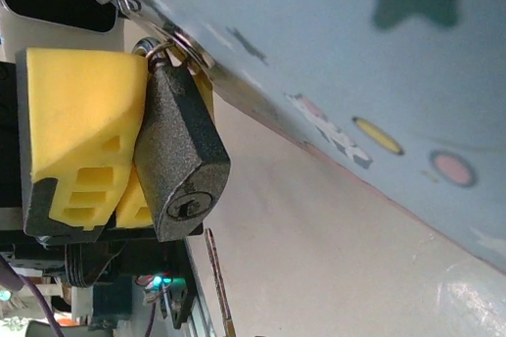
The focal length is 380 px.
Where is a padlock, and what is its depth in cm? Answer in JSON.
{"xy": [182, 163], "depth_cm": 7.7}
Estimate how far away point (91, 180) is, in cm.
10.4
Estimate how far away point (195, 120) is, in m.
0.078
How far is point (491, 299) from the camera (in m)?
0.114
